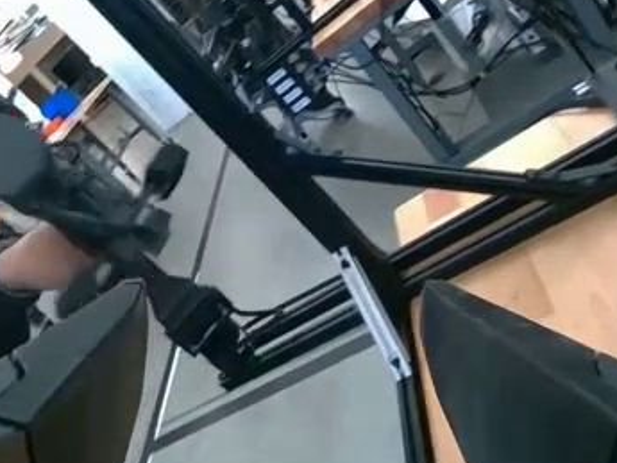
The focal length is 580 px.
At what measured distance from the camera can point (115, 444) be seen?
84 mm

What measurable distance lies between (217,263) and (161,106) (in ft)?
9.243

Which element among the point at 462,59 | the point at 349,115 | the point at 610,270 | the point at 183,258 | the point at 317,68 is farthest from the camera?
the point at 183,258

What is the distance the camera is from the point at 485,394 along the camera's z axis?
0.292 feet

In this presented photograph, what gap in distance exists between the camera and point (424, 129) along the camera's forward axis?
193.6 centimetres

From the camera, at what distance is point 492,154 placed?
79.4 cm

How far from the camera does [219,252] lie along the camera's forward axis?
11.020 feet

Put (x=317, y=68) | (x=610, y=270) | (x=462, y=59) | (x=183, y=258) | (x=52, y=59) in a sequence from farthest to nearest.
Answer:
1. (x=52, y=59)
2. (x=183, y=258)
3. (x=462, y=59)
4. (x=317, y=68)
5. (x=610, y=270)

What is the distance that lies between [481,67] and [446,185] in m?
1.932

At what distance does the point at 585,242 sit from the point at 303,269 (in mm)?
2015

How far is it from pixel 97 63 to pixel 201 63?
541.6cm

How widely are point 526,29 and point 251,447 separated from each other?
1810 millimetres

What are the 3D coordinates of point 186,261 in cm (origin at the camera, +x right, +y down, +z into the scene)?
(-76.9, 18.9, 359.8)

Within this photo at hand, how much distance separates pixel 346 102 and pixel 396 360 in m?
2.995

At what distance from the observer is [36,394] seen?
6.2 cm

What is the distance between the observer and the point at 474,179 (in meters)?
0.620

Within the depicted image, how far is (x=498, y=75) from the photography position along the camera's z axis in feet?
7.299

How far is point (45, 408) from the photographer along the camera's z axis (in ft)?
0.196

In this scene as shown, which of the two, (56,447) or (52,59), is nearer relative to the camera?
(56,447)

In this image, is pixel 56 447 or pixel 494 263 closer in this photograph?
pixel 56 447

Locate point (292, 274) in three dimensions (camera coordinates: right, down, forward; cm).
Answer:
(-7.9, 18.8, 261.1)

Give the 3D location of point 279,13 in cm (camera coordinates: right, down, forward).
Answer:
(-10.6, -79.3, 207.7)

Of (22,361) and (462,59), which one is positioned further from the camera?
(462,59)
